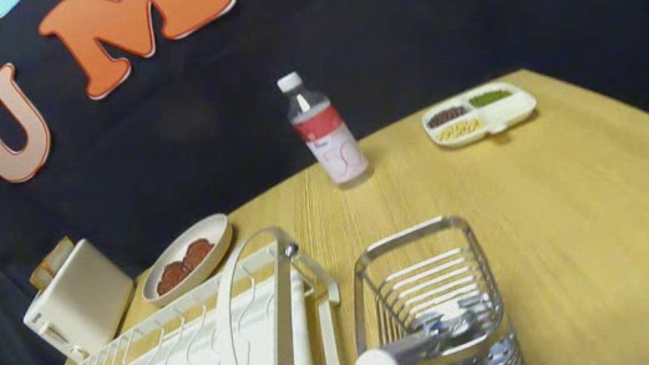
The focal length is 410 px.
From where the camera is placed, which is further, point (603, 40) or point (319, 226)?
point (603, 40)

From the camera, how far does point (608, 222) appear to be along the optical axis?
0.828ft

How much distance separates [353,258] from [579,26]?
0.614m

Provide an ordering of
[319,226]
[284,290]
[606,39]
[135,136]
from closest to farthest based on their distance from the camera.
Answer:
1. [284,290]
2. [319,226]
3. [606,39]
4. [135,136]

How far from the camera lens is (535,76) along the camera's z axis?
1.887 feet

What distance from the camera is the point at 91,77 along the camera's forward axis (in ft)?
2.220

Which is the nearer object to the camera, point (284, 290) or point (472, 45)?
point (284, 290)

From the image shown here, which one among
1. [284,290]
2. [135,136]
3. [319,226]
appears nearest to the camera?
[284,290]

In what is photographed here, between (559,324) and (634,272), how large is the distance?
0.068 metres

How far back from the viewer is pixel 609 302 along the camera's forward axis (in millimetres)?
196

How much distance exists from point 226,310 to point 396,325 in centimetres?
10.0

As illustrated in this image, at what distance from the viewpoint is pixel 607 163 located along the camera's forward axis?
1.017ft

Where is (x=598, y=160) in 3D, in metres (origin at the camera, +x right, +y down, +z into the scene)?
(0.248, -0.040, 0.321)

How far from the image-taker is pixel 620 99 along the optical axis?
2.047ft

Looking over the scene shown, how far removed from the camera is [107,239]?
845 mm

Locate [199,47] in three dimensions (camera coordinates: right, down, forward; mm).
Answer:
(-221, -281, 660)

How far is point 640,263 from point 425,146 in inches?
13.94

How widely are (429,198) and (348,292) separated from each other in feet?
0.465

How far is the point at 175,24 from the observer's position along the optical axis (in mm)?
638

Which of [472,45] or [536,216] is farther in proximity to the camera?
[472,45]

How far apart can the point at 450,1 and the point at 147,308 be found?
756 mm

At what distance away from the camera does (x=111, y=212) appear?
811 millimetres

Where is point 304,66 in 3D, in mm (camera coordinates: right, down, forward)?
(-39, -229, 672)
